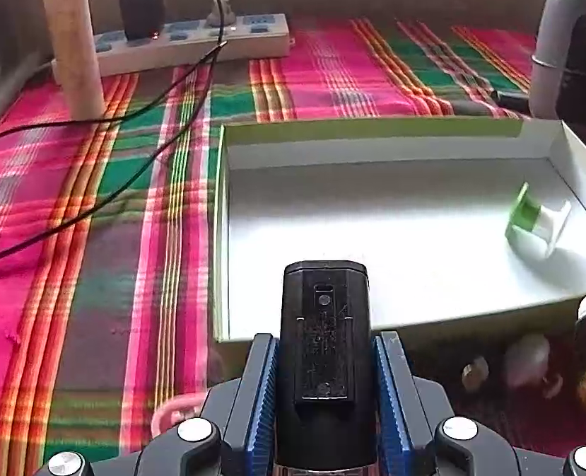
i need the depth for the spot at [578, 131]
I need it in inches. 12.1 inches.
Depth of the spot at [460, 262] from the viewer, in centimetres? The camera is 22.1 centimetres from the spot at [460, 262].
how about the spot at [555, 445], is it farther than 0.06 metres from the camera yes
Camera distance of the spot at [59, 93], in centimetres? 38.6 centimetres or so.
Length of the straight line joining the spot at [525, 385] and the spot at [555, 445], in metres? Looks like 0.032 metres.
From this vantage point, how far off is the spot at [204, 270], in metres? Maybe 0.222 metres.
